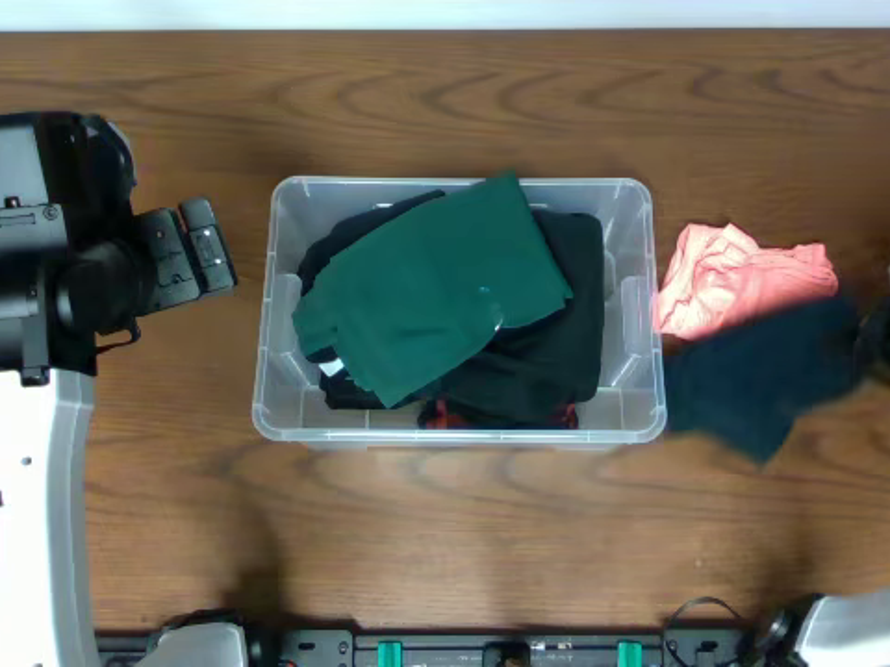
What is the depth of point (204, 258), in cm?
59.2
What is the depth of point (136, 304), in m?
0.545
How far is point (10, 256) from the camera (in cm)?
40.4
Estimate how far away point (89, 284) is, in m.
0.431
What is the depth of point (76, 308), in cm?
41.1
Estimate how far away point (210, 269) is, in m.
0.594
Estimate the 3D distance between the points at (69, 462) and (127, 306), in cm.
14.0
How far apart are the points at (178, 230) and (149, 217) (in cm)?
2.1
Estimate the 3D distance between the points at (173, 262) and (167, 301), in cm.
2.7
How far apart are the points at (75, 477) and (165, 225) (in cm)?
20.7
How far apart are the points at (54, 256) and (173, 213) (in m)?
0.166
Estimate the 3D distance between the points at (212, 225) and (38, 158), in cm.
16.3
